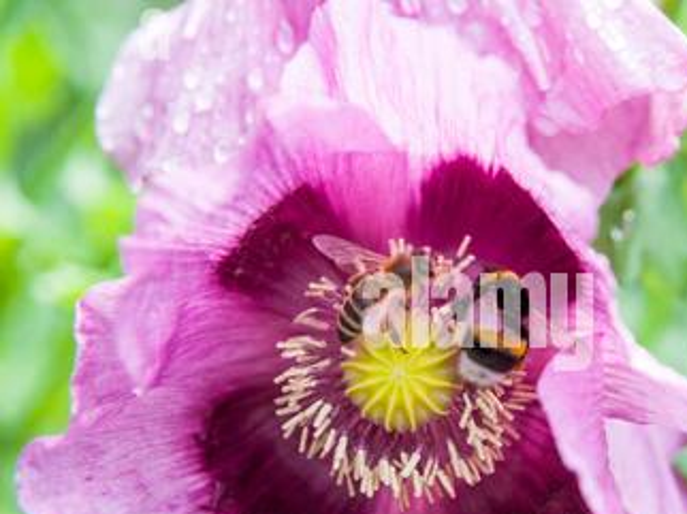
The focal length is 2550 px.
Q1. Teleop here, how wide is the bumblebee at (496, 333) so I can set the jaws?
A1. 0.7 cm

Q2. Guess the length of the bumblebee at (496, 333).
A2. 1.5 cm

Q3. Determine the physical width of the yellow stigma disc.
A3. 1.5 cm

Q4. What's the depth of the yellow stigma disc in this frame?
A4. 34.5 cm

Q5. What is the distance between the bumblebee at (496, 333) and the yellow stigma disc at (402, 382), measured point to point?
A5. 3.2 cm

